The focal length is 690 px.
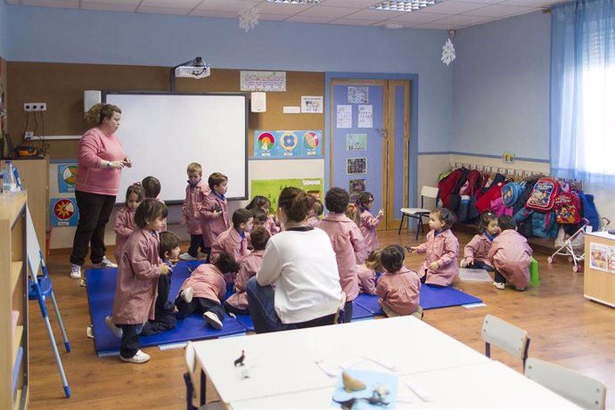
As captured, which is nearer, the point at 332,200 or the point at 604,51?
the point at 332,200

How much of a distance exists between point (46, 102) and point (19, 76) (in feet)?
1.24

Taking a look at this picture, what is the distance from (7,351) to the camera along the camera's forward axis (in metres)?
2.70

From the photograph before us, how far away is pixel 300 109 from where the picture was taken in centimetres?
841

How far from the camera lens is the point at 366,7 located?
7352mm

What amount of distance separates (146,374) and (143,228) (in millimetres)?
866

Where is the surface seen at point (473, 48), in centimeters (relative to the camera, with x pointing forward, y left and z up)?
(876, -212, 200)

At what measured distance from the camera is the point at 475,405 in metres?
2.20

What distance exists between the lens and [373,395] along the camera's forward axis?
87.8 inches

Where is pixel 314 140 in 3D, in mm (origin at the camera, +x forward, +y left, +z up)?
(8531, -83, 805)

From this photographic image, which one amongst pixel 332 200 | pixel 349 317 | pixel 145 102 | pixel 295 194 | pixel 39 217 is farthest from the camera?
pixel 145 102

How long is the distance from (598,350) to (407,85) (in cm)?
527

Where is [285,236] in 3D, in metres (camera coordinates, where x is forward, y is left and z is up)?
(3.27, 0.10, -0.15)

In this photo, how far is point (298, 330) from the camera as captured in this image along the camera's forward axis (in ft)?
9.65

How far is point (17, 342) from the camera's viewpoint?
301cm

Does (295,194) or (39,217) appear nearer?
(295,194)

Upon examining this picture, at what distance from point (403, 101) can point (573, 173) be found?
106 inches

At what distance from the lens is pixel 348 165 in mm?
8812

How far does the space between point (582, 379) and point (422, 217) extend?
21.5 ft

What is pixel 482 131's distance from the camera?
8.68 m

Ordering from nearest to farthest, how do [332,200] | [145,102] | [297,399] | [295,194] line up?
1. [297,399]
2. [295,194]
3. [332,200]
4. [145,102]

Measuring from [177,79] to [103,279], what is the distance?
2.67m
